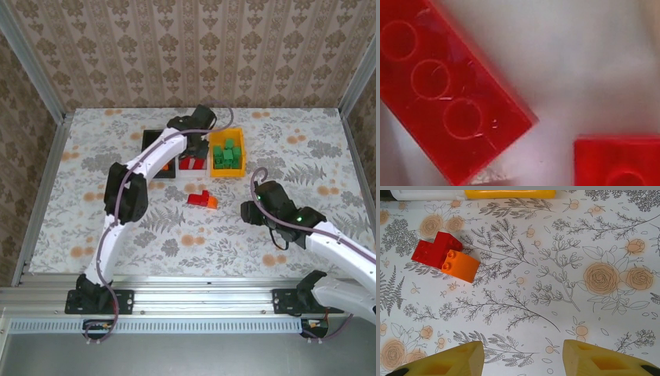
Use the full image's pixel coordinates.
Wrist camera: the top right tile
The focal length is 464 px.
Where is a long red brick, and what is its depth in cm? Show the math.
Position in the image: (435, 76)
Edge pixels: (392, 112), (472, 45)
Apparent size = sqrt((472 - 392)^2 + (112 - 45)^2) = 104 px
Physical size: about 3.3 cm
Distance = focal length * physical size / apparent size = 464 * 3.3 / 104 = 14.7 cm
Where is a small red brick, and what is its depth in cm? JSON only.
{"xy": [627, 167], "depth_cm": 13.8}
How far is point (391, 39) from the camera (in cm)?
14.4
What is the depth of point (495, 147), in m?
0.144
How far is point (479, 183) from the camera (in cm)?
16.7
